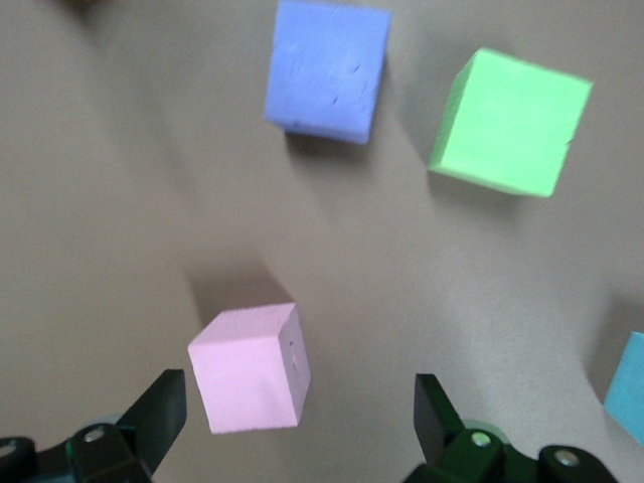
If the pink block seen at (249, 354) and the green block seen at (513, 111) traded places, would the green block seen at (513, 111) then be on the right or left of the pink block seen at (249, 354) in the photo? left
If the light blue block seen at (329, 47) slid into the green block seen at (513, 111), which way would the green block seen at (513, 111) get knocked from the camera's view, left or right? right
